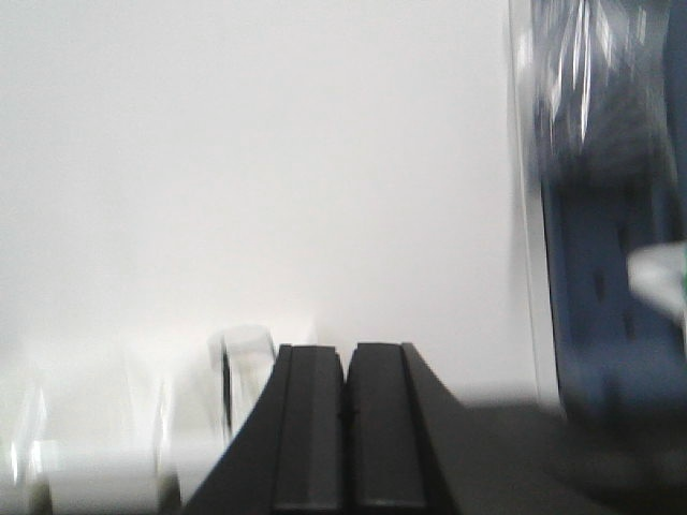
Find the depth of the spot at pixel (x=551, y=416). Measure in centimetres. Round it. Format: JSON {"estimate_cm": 66}
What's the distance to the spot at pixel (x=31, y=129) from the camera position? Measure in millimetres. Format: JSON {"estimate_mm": 804}
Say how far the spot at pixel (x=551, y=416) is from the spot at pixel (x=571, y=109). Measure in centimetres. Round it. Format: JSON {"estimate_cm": 38}
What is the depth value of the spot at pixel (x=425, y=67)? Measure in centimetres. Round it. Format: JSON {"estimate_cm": 75}
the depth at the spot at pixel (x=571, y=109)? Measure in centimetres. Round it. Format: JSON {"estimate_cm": 66}
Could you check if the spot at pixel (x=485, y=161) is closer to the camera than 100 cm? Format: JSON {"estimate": true}
